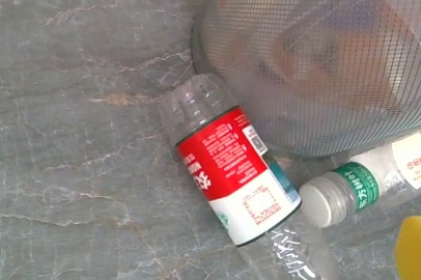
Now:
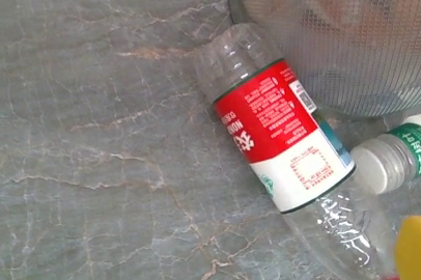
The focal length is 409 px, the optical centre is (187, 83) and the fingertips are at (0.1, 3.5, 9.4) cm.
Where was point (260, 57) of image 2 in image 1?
[217, 105]
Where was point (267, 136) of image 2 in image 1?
[222, 176]
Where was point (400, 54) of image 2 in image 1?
[339, 104]
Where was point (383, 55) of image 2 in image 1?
[323, 105]
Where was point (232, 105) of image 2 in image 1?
[192, 148]
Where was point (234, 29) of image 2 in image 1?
[195, 79]
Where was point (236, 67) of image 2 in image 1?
[196, 114]
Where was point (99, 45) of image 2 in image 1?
[72, 92]
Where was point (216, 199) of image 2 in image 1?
[178, 234]
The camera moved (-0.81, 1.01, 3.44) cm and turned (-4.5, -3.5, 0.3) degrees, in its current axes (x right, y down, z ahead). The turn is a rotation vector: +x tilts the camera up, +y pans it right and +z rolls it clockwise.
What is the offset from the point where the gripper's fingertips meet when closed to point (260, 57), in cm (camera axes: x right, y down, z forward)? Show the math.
Same point in image 1: (217, 105)
Lens distortion: small
Without the rotation = (217, 105) rotated by (4.5, 3.5, -0.3) degrees = (242, 73)
Shift in x = 242 - 260 = -18 px
Pixels from centre = 242 - 187 = 55 px
Depth = (focal length * move right - pixels from centre * move ahead) / shift = (409 * (-0.81) - 55 * 3.44) / (-18) = (-331.29 - 189.2) / (-18) = -520.49 / (-18) = 28.9 cm
Right of the camera = (x - centre x) * depth / focal length = (260 - 187) * 28.9 / 409 = 5.2 cm
Down from the camera = (y - centre y) * depth / focal length = (57 - 83) * 28.9 / 409 = -1.8 cm
Offset = (right, down, depth) - fingertips = (5.2, -1.8, 28.9) - (0.1, 3.5, 9.4) = (5.1, -5.3, 19.5) cm
Would the fingertips close on that exact spot? no
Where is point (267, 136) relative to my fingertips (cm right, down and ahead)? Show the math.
Same point in image 1: (222, 176)
Lens distortion: small
Without the rotation = (222, 176) rotated by (4.5, 3.5, -0.3) degrees = (247, 143)
Shift in x = 247 - 267 = -20 px
Pixels from centre = 247 - 187 = 60 px
Depth = (focal length * move right - pixels from centre * move ahead) / shift = (409 * (-0.81) - 60 * 3.44) / (-20) = (-331.29 - 206.4) / (-20) = -537.69 / (-20) = 26.9 cm
Right of the camera = (x - centre x) * depth / focal length = (267 - 187) * 26.9 / 409 = 5.3 cm
Down from the camera = (y - centre y) * depth / focal length = (136 - 83) * 26.9 / 409 = 3.5 cm
Offset = (right, down, depth) - fingertips = (5.3, 3.5, 26.9) - (0.1, 3.5, 9.4) = (5.2, 0.0, 17.5) cm
Would the fingertips close on that exact spot? no
